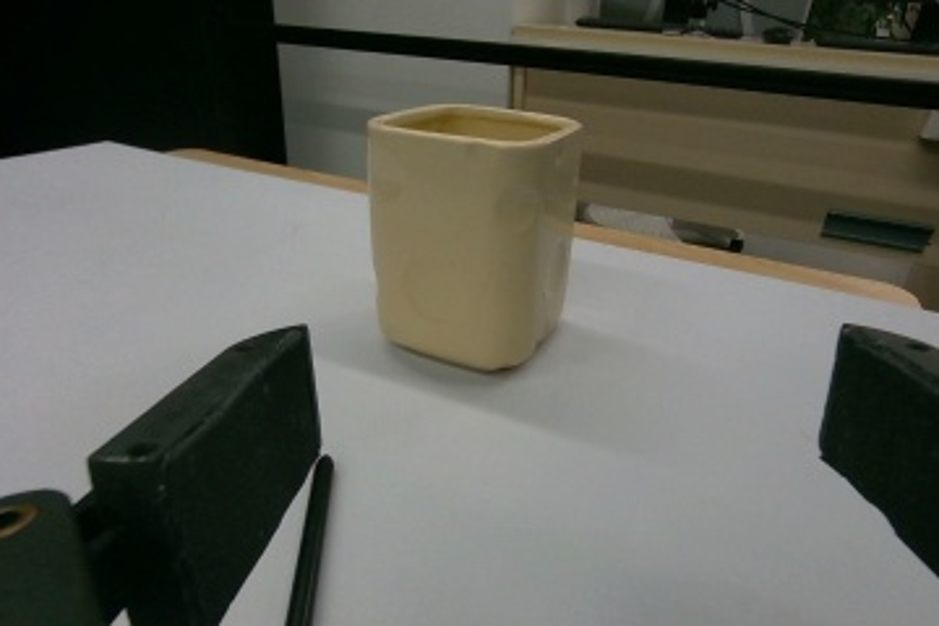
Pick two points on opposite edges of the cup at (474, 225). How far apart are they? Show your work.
Real size ≈ 13.4 cm
Edges: (474, 108), (474, 369)
Apparent size = 369 - 108 = 261 px
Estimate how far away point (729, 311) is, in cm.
34.1
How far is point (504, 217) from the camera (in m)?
0.224
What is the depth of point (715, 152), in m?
1.350
